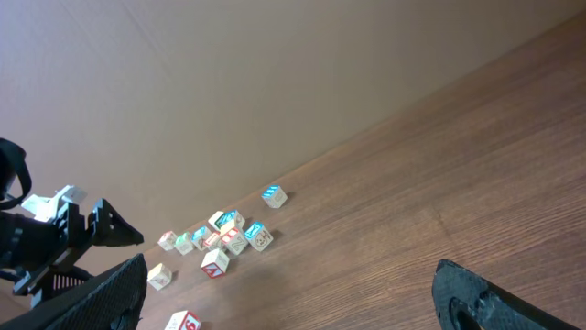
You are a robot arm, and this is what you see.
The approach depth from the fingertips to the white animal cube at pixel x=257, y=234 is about 30 centimetres.
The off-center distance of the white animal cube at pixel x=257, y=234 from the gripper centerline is 5 centimetres to the left.
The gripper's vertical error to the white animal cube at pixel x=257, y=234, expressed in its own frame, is 22 centimetres down.
